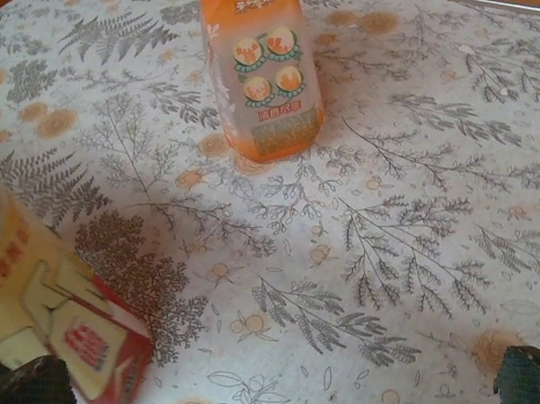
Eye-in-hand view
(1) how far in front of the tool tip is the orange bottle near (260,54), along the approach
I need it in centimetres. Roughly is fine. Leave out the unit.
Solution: 21
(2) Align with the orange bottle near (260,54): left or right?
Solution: left
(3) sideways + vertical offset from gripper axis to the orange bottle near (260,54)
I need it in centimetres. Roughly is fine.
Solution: 1 left / 4 up
